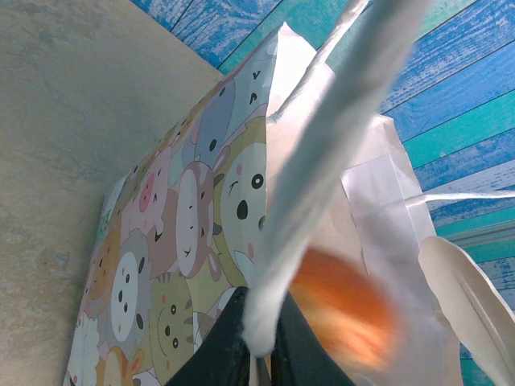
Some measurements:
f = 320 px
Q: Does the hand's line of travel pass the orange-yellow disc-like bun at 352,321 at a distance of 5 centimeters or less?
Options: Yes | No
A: No
